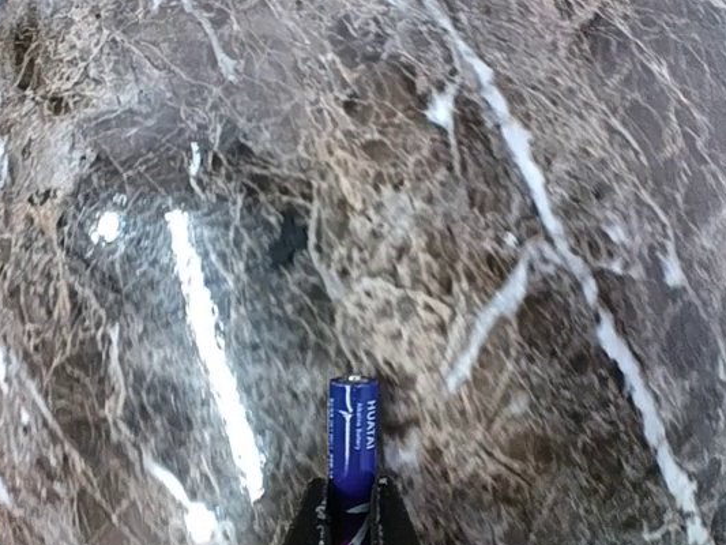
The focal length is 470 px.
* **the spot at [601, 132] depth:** 10.4 cm
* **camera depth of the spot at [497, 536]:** 10.0 cm
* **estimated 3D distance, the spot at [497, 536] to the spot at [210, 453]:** 7.3 cm
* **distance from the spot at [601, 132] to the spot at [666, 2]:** 5.7 cm
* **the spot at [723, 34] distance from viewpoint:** 10.3 cm
